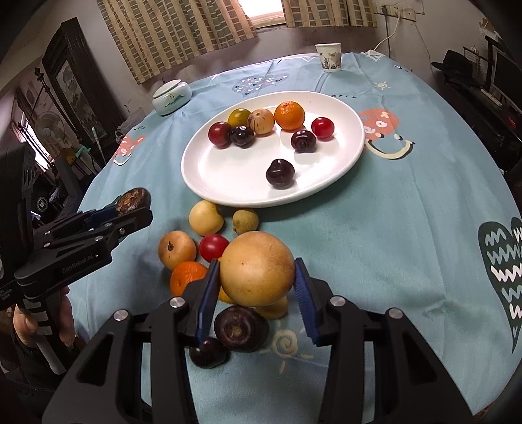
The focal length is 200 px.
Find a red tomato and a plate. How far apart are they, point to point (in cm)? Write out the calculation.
Red tomato: pixel (213, 246), depth ≈ 18.2 cm
Plate: pixel (228, 176), depth ≈ 26.3 cm
Difference in the image plane ≈ 8.0 cm
Depth difference = 26.3 − 18.2 = 8.1 cm
Distance = √(difference in the image plane² + depth difference²) = √(8.0² + 8.1²) = 11.4 cm
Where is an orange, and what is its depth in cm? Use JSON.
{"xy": [289, 115], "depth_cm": 25.8}
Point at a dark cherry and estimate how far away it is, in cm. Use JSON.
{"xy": [208, 353], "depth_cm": 13.0}
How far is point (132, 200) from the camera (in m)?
0.17
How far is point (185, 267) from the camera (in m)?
0.17
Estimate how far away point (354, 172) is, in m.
0.21
